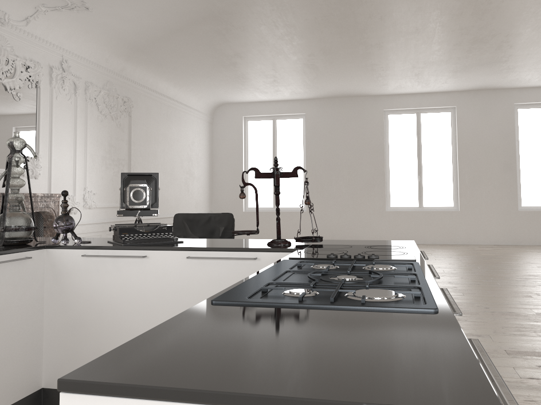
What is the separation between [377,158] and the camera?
1300 cm

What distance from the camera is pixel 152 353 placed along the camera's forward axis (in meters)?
0.83

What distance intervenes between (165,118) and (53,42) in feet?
12.8

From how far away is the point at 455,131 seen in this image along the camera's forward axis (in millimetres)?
12689

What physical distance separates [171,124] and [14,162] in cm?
868

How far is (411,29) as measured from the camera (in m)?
7.84

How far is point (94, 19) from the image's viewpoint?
7341 millimetres

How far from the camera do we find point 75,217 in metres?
8.00

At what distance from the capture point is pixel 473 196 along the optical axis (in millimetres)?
12467

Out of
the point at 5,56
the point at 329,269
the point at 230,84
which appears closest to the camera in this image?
the point at 329,269

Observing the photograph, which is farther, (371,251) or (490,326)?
(490,326)

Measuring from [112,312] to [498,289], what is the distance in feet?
16.8

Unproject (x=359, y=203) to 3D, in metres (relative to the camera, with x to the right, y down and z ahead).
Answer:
(2.31, 0.02, 13.11)

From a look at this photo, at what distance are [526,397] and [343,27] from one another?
6143 millimetres

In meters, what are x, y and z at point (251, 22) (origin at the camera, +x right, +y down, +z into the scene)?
(-0.28, -2.72, 7.47)

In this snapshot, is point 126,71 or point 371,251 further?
point 126,71

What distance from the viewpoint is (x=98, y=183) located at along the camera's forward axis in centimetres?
861

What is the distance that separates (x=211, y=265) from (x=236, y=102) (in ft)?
37.6

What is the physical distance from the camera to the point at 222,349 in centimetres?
85

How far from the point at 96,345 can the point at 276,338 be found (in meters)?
2.20

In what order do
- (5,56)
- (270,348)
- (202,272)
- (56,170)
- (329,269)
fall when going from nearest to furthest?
(270,348)
(329,269)
(202,272)
(5,56)
(56,170)

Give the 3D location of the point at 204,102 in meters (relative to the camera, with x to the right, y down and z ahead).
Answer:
(-1.72, -2.62, 13.04)
